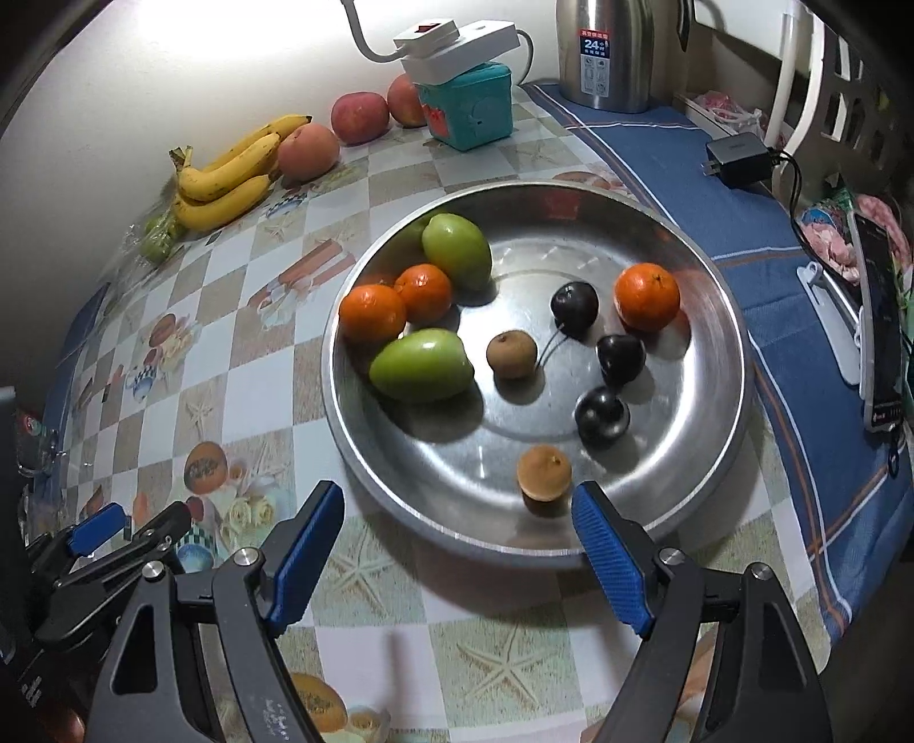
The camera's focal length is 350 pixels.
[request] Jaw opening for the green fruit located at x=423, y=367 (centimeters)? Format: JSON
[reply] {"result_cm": 3.5}
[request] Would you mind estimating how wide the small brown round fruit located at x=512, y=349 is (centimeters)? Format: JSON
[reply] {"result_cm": 2.6}
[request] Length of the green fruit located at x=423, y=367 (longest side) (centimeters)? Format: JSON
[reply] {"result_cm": 5.0}
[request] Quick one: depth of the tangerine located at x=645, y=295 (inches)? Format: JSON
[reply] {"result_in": 6.4}
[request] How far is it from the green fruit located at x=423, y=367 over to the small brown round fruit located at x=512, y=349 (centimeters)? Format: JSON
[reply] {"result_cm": 4.6}
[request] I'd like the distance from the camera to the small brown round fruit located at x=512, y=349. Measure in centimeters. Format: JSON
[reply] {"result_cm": 17.4}
